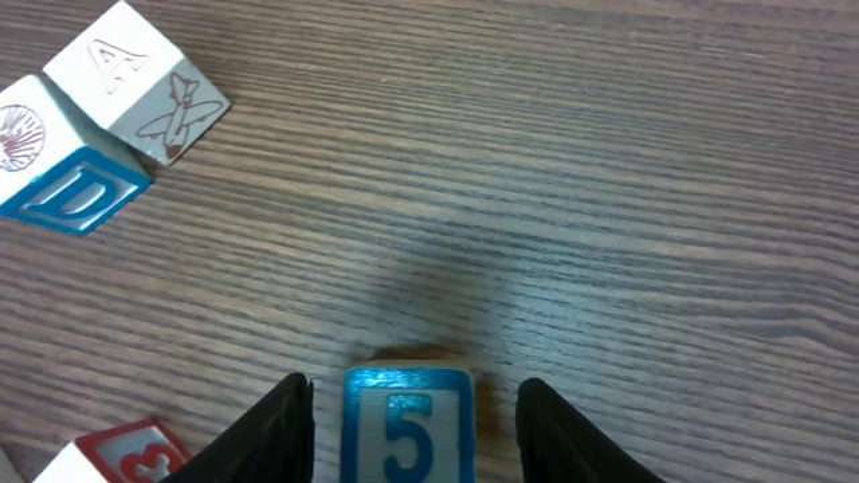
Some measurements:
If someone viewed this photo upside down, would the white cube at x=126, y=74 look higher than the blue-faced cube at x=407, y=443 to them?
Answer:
No
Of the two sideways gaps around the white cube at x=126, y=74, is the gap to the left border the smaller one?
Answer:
Yes
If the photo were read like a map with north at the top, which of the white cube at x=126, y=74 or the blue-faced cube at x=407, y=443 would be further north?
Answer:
The white cube
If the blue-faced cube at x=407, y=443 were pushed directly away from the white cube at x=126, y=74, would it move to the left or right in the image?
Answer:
Right
